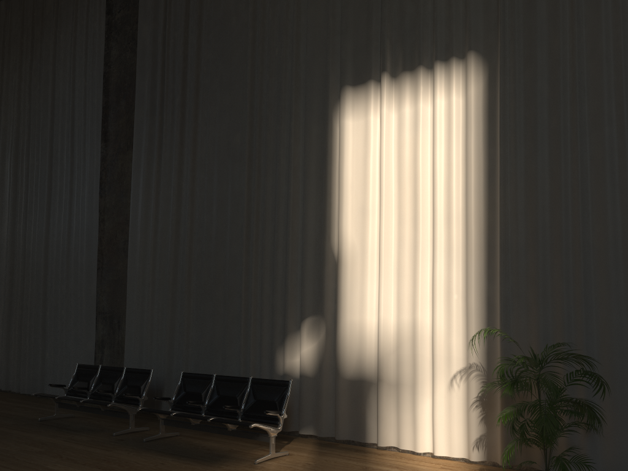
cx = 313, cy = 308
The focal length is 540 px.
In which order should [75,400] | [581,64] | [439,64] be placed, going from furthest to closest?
[75,400], [439,64], [581,64]

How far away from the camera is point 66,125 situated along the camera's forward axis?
10.2 meters

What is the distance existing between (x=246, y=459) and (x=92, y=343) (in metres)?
5.01

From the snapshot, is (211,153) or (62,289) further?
(62,289)

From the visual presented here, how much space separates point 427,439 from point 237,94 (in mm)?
5438

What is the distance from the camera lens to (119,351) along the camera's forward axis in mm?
9313

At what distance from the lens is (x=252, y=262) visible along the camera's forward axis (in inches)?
292

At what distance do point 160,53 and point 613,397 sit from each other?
8153 millimetres

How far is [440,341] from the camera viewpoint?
19.2 feet

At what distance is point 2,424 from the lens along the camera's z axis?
761cm

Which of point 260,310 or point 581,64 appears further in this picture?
point 260,310

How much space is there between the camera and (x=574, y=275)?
5.16m

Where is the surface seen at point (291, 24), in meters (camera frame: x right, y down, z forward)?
(-0.31, -3.86, 7.33)

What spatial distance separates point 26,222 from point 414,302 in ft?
28.7

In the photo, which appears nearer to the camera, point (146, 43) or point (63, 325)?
point (146, 43)

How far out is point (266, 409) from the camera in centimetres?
613

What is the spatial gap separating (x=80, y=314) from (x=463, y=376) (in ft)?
23.4

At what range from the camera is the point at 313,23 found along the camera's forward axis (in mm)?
7059

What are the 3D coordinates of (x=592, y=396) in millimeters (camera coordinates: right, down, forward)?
(2604, 825, 5046)

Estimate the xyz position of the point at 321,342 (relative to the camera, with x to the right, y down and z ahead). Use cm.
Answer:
(10, 43, 672)

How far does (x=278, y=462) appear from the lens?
5.70 metres

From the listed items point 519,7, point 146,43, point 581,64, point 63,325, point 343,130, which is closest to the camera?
point 581,64

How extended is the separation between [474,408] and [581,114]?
307 centimetres
